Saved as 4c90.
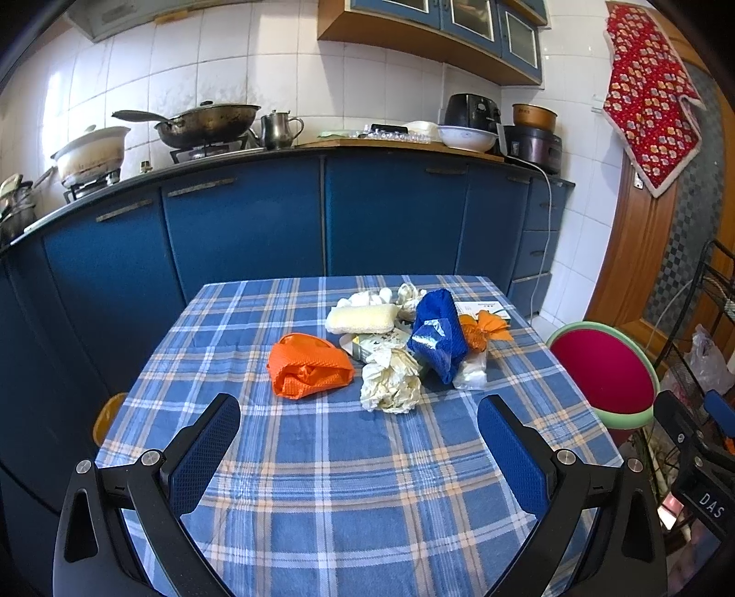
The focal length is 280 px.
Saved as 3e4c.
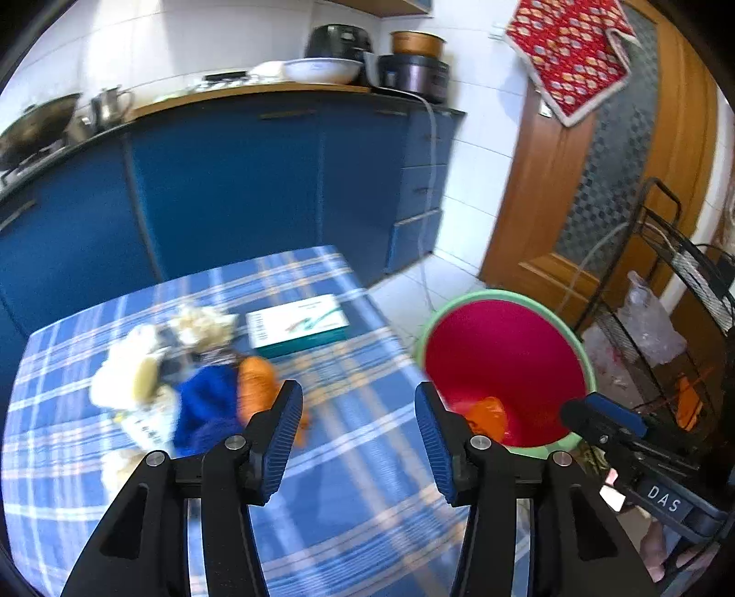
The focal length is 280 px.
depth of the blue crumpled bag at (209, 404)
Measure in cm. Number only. 15.6
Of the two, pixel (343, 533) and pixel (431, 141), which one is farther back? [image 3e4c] pixel (431, 141)
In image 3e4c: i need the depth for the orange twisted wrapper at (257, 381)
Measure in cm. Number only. 17.3
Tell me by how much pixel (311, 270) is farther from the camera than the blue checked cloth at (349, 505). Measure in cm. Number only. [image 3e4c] 19.8
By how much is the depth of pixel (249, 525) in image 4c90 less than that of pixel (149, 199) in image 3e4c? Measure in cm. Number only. 24.4
